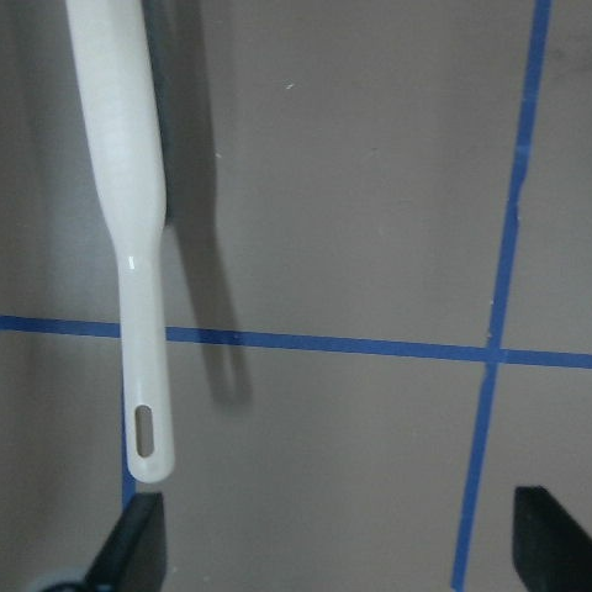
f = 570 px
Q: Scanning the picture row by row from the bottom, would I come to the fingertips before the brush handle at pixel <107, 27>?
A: Yes.
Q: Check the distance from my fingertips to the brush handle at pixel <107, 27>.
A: Approximately 25.9 cm.
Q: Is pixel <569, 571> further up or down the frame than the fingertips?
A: Down.
